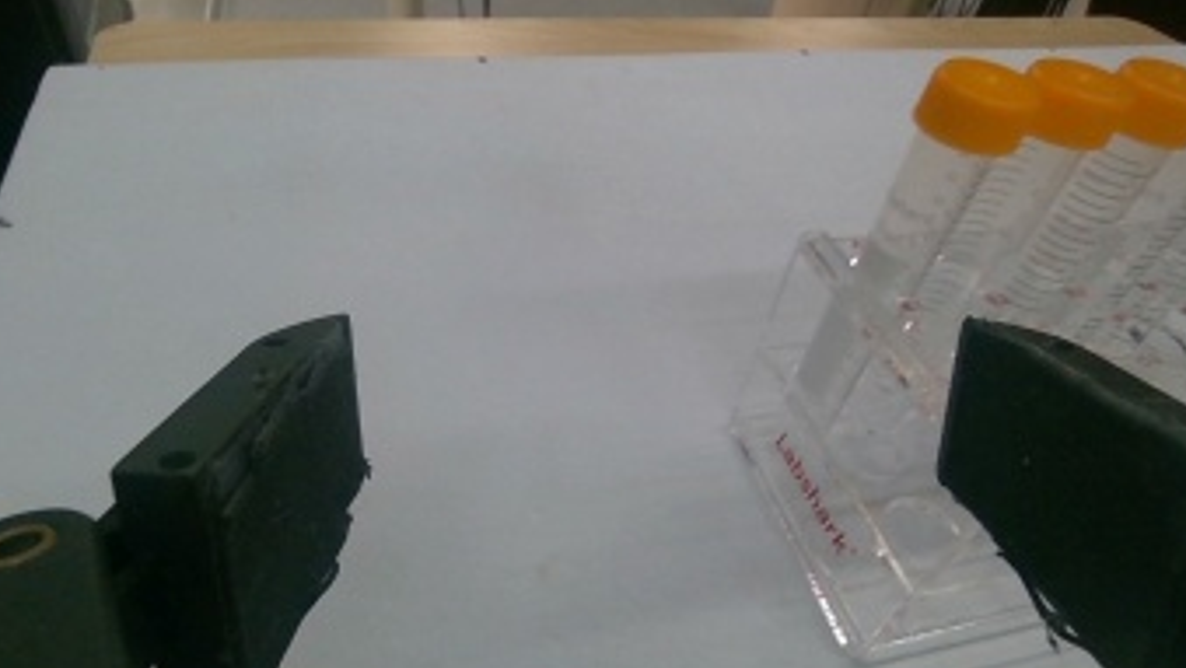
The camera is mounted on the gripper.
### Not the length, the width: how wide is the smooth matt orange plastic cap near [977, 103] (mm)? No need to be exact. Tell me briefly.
Close to 19 mm.

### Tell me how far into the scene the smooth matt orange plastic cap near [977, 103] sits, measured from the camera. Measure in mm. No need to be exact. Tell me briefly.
Estimated at 143 mm.

